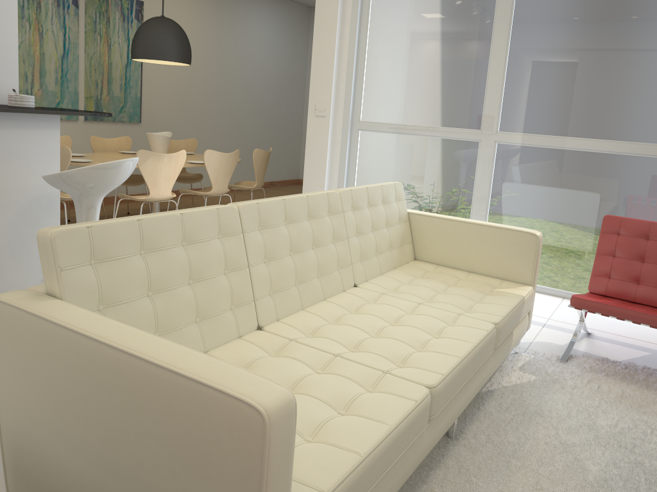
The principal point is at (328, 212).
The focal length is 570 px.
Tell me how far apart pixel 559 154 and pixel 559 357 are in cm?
181

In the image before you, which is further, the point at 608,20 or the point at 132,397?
the point at 608,20

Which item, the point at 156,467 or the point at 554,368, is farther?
the point at 554,368

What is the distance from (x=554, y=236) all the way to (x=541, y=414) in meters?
2.24

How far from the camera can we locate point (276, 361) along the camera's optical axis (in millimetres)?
1953

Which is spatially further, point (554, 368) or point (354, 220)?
point (554, 368)

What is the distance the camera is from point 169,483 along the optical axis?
4.05ft

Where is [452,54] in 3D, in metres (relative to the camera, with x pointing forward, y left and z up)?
(4.84, -1.05, 1.35)

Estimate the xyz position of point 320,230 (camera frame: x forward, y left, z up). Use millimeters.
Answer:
(2680, 38, -87)

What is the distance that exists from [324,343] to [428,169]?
3.17 m

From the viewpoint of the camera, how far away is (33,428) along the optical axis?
150 centimetres

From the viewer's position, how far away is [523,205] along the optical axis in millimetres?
4662

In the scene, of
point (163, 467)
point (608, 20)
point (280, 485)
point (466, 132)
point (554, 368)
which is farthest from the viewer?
point (466, 132)

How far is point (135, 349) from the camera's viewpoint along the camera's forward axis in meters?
1.27

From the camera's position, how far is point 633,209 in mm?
4246

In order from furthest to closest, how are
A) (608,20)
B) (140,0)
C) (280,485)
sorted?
(140,0) > (608,20) > (280,485)

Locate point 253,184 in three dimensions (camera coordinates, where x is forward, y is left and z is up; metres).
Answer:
(6.53, 0.87, 0.32)

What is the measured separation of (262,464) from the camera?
1092mm

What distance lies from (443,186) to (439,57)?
111 cm

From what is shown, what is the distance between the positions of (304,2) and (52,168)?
764cm

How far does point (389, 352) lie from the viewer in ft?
6.97

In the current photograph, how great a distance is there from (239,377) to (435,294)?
186cm

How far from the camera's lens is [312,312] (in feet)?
8.07
